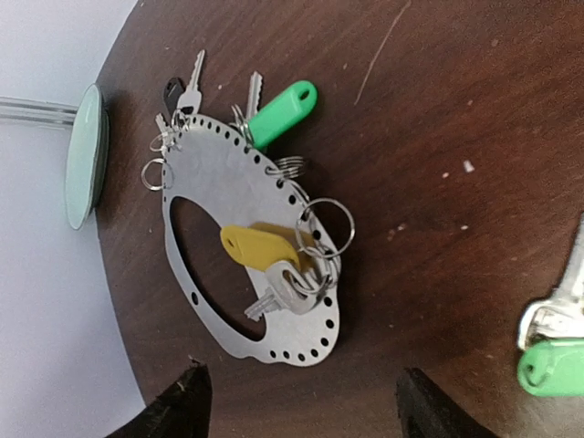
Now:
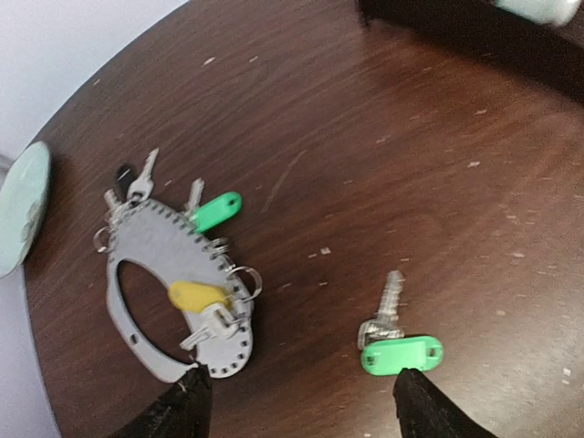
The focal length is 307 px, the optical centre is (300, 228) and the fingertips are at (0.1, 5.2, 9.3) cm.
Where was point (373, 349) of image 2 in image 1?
[540, 354]
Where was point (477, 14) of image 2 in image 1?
out of view
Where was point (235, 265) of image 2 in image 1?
[310, 196]
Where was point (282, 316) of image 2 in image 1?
[392, 281]
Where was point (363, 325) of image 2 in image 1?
[530, 309]
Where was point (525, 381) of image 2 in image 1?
out of view
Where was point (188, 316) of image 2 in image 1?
[250, 275]
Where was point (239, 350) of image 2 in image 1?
[321, 332]
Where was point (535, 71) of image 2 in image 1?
out of view
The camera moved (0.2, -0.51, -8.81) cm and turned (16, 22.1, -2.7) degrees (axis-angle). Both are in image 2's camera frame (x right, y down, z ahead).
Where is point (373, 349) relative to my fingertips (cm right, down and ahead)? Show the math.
Same point in image 1: (540, 354)
Lens distortion: too large to triangulate
Depth ≈ 17.1 cm
Right of the camera ≈ 4.3 cm
Down from the camera ≈ 7.3 cm
Offset = (right, down, depth) − fingertips = (4.3, 7.3, 17.1) − (0.1, 5.2, 9.3) = (4.2, 2.1, 7.8) cm
Between the fingers? no
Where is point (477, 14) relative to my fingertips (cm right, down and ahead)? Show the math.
Same point in image 1: out of view, so can't triangulate
Depth ≈ 15.1 cm
Right of the camera ≈ 12.1 cm
Down from the camera ≈ -14.6 cm
Offset = (right, down, depth) − fingertips = (12.1, -14.6, 15.1) − (0.1, 5.2, 9.3) = (12.0, -19.8, 5.8) cm
Between the fingers? no
